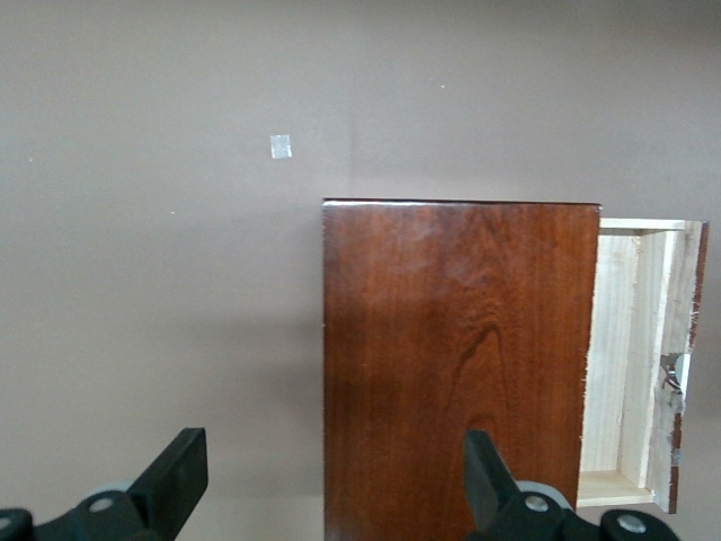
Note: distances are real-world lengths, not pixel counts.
How far is the spot at (648, 380) located from the spot at (477, 116)?
A string stretched from the spot at (648, 380) to the spot at (477, 116) would measure 15.2 inches.
Any idea how far the spot at (629, 94) is from the spot at (311, 406)?
The vector from the spot at (629, 94) to the spot at (311, 406) has a length of 24.4 inches.
Farther one, the spot at (229, 507) or the spot at (648, 380)?
When the spot at (229, 507) and the spot at (648, 380) are compared by camera distance, the farther is the spot at (229, 507).
From the viewpoint of this shot, is the spot at (477, 116) under 40 inches away? Reply YES or NO.
YES
what depth is the spot at (56, 521) at
In this image, the depth of the spot at (56, 521) is roughly 4.2 inches.
depth from camera for the spot at (629, 94)
The depth of the spot at (629, 94) is 23.5 inches.
In terms of distance from the camera, does the spot at (355, 269) exceed the spot at (311, 406)? Reply YES or NO.
NO
how far is the spot at (355, 269) from the spot at (56, 521) in real life
Straight-line distance, the spot at (56, 521) to the spot at (355, 269): 11.7 inches.
